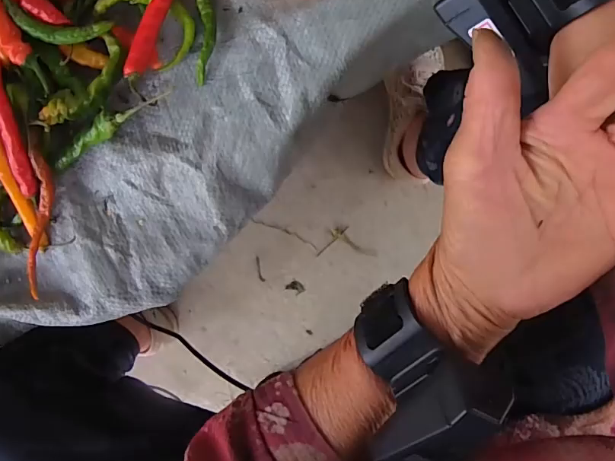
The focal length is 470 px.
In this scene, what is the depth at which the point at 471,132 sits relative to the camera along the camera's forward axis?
16.0 centimetres

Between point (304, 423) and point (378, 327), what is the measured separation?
0.206 feet

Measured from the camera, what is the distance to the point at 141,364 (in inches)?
27.61

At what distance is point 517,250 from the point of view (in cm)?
16.9

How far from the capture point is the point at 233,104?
0.881 feet

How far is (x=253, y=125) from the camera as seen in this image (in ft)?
0.876

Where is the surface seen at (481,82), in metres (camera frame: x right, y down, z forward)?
(0.060, -0.054, 0.154)

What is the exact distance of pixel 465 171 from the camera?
0.166m

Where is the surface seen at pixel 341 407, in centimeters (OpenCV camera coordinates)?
(1.2, 8.3, 21.2)

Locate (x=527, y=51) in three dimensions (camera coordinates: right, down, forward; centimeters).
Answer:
(10.0, -8.9, 19.5)

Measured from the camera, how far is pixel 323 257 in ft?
2.315

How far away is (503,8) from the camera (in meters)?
0.193

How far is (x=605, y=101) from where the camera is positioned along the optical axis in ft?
0.446
